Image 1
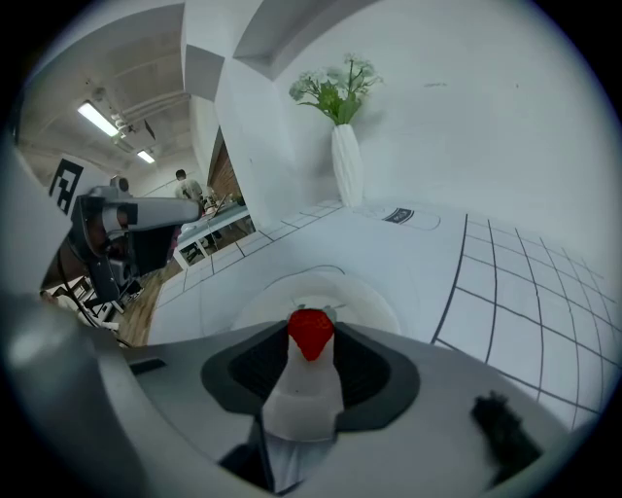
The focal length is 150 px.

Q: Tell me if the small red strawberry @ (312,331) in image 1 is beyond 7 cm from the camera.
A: Yes
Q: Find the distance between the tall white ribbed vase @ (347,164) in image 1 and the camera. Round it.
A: The camera depth at the tall white ribbed vase @ (347,164) in image 1 is 32 cm.
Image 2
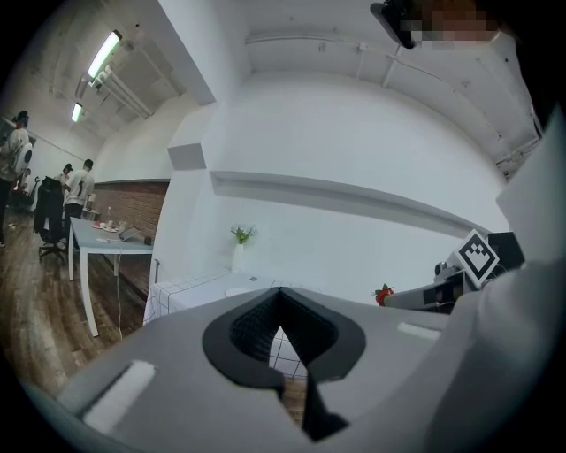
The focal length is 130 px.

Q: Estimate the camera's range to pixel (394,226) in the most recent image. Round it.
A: The picture puts pixel (394,226) in the most recent image at a depth of 93 cm.
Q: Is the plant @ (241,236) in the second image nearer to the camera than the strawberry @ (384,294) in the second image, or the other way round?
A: Between the strawberry @ (384,294) in the second image and the plant @ (241,236) in the second image, the one that comes first in depth is the strawberry.
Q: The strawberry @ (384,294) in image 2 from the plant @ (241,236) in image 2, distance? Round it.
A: Between the strawberry @ (384,294) in image 2 and the plant @ (241,236) in image 2, the distance is 84 cm.
